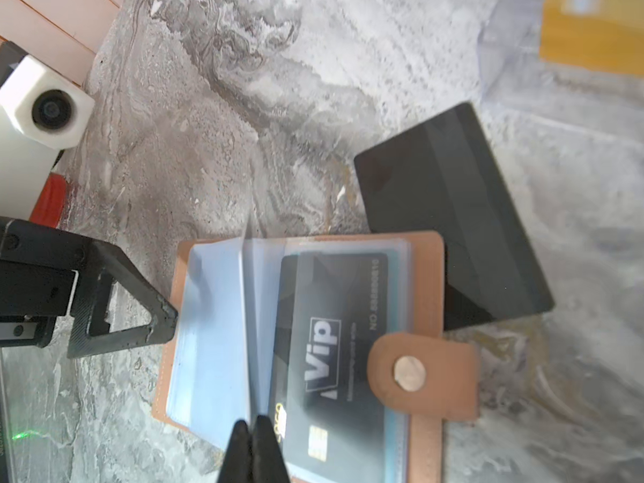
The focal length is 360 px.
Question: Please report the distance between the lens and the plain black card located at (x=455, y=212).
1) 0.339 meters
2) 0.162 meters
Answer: 2)

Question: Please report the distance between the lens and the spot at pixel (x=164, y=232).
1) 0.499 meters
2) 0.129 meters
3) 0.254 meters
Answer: 3)

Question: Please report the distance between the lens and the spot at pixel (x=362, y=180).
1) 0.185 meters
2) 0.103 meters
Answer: 1)

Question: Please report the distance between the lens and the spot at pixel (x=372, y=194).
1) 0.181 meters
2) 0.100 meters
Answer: 1)

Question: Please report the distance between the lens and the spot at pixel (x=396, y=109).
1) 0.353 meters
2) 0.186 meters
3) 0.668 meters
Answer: 2)

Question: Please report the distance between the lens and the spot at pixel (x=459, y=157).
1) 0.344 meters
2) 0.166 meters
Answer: 2)

